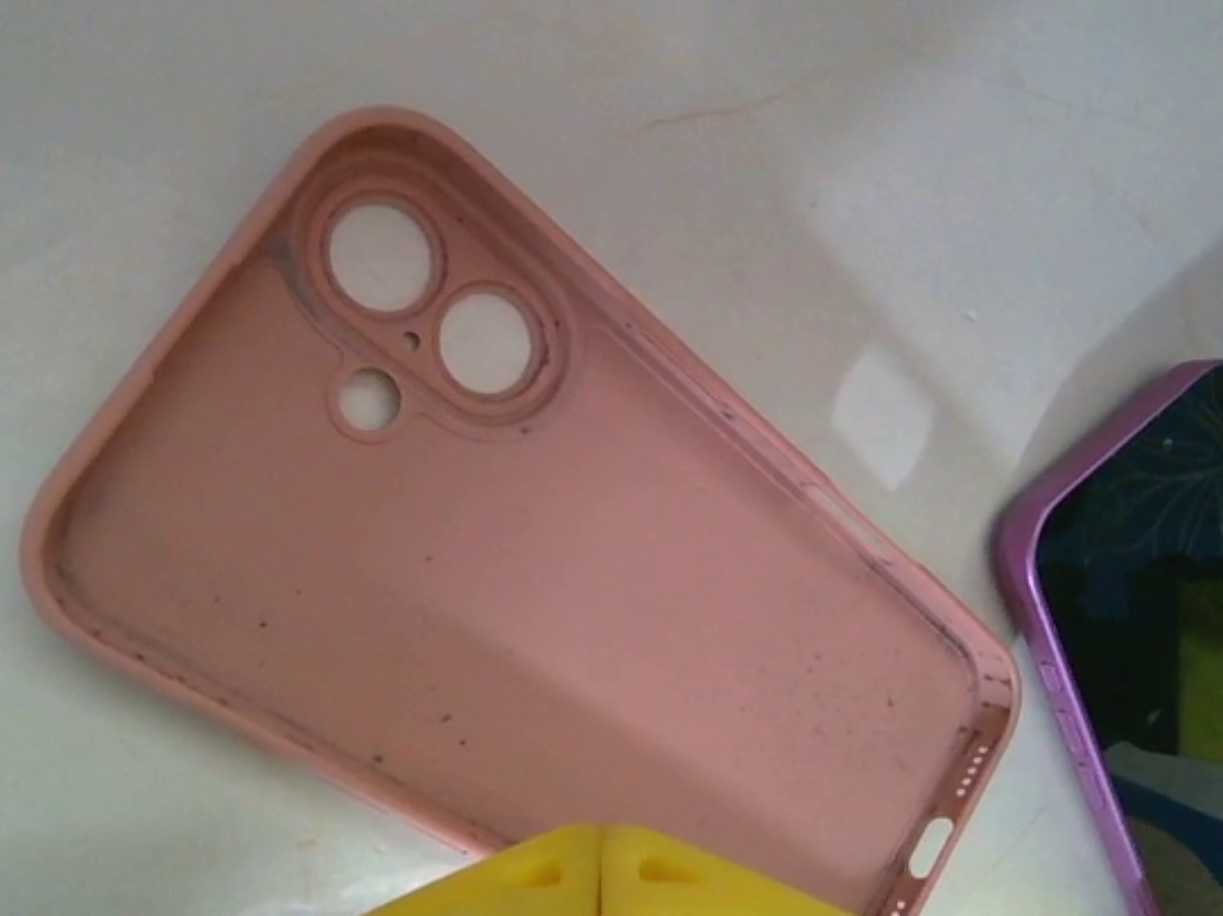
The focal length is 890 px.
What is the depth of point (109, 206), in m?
0.103
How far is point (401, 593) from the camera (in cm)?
11.8
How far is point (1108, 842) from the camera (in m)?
0.187
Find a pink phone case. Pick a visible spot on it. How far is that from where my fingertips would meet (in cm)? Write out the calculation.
Where the fingertips would meet: at (601, 872), depth: about 9.4 cm
Pink phone case: at (568, 598), depth: about 12.8 cm
Forward = object depth - fingertip depth = 12.8 - 9.4 = 3.4 cm
Right of the fingertips: about -0.4 cm
Down from the fingertips: about -2.7 cm
Total distance = sqrt(forward^2 + right^2 + down^2) = sqrt(3.4^2 + (-0.4)^2 + (-2.7)^2) = 4.4 cm
